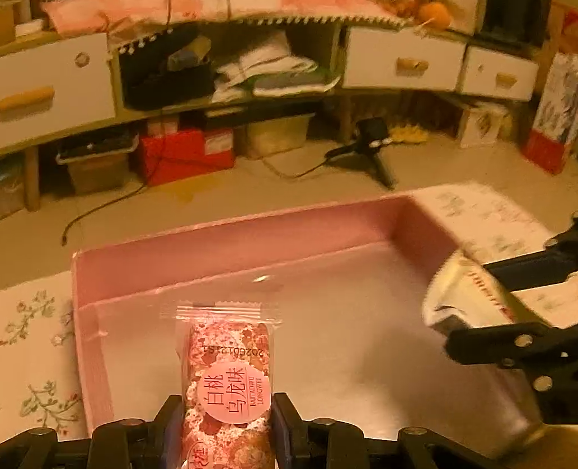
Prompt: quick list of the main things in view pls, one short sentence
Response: A wrapped snack bar in a gripper, a pink open box, a floral tablecloth, a cabinet with white drawers, and some boxes and bins on the floor.

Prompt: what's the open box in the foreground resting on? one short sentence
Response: The open box is on a floral tablecloth.

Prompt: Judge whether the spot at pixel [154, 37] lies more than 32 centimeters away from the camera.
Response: yes

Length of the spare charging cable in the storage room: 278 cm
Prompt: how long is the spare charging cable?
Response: 278 cm

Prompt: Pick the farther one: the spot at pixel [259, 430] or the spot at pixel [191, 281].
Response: the spot at pixel [191, 281]

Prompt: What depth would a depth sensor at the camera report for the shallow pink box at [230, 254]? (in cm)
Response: 27.8 centimeters

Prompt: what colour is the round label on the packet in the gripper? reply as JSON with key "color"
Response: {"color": "pink"}

